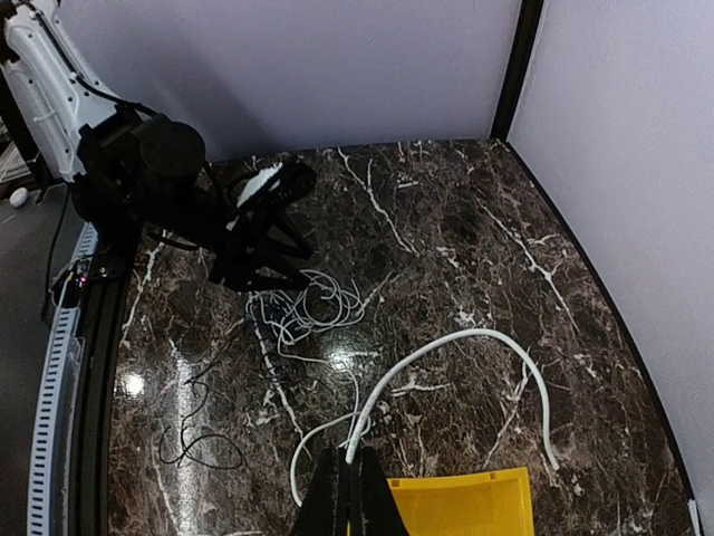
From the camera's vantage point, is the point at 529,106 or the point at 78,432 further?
the point at 529,106

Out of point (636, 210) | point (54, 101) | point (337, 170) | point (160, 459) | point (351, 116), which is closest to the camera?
point (54, 101)

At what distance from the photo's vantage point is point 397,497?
13.45 inches

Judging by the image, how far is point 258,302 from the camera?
489 mm

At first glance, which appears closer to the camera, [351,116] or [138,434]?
[138,434]

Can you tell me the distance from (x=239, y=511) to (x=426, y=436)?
217mm

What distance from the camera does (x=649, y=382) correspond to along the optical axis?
1.344 ft

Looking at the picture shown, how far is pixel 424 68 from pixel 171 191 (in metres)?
0.557

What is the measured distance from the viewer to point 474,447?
374 millimetres

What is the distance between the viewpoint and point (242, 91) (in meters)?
0.626

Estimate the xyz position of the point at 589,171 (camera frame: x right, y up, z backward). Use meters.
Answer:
(0.403, 0.161, -0.533)

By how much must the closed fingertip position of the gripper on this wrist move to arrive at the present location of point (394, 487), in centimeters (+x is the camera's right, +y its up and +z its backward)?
(4.0, -13.1, -19.0)

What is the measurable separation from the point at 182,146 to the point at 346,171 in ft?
1.287

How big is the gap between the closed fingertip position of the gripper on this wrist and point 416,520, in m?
0.317

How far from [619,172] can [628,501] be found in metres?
0.456

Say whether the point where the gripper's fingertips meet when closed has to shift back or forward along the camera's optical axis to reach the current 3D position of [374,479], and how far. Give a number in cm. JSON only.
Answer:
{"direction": "back", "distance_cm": 1.9}

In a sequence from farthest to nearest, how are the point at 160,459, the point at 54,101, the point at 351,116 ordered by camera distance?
the point at 351,116 > the point at 160,459 > the point at 54,101

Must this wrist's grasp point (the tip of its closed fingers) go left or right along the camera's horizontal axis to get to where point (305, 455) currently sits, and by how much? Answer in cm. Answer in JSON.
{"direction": "left", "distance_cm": 4.4}

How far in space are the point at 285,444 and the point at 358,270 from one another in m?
0.250

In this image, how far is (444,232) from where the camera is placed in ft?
1.865

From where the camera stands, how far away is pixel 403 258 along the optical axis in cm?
53.7

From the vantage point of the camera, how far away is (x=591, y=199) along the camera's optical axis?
1.767 ft

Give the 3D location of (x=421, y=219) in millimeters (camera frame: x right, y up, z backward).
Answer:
(116, 77, -585)

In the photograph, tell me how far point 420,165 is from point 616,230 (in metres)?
0.361

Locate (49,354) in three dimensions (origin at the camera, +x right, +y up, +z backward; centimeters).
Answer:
(-42.1, -12.1, -42.0)

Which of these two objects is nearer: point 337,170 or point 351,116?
point 337,170

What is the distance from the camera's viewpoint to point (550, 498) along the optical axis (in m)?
0.330
